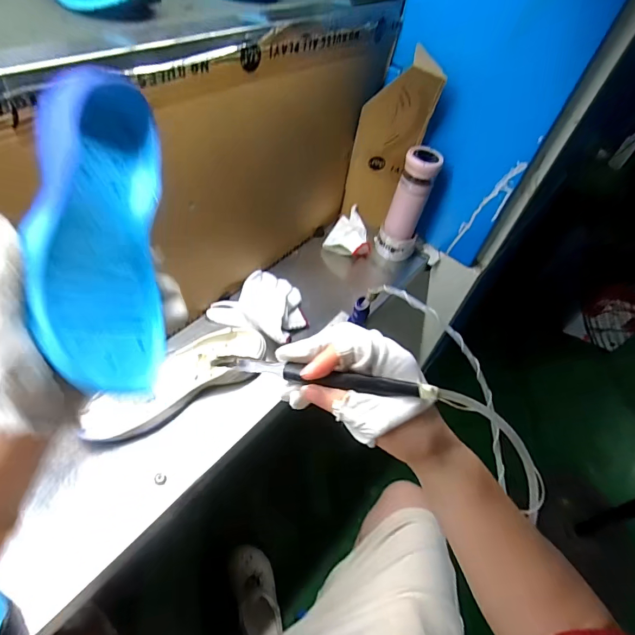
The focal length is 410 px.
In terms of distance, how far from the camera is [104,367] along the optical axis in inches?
10.37

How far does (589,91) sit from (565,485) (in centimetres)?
168.5

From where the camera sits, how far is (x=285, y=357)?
0.317 metres

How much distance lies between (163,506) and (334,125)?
0.674 meters

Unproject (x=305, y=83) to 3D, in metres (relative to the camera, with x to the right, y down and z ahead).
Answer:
(-0.018, -0.354, 0.622)

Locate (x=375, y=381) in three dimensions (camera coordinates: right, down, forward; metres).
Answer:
(0.042, 0.046, 0.296)

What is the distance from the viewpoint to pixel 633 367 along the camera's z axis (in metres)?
1.263

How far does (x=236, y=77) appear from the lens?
20.13 inches

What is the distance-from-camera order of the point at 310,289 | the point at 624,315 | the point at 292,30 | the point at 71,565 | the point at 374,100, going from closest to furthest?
the point at 71,565, the point at 292,30, the point at 374,100, the point at 310,289, the point at 624,315

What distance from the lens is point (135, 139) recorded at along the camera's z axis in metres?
0.322

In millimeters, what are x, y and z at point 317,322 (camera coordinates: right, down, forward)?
(1, 9, 800)

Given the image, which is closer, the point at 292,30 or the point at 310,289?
the point at 292,30

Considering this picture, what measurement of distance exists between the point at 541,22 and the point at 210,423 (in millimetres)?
803

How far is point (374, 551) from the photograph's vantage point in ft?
2.007

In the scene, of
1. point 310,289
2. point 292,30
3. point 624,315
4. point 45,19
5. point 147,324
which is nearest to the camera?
point 147,324

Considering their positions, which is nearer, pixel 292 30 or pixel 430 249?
pixel 292 30

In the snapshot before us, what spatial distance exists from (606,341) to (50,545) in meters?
1.832

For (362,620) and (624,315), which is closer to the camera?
(362,620)

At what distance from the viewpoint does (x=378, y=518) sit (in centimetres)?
68.5

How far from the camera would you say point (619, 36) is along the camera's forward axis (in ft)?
2.001

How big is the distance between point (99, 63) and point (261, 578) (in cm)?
114.5

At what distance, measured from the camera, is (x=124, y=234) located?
0.302 meters

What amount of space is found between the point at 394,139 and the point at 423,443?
678mm
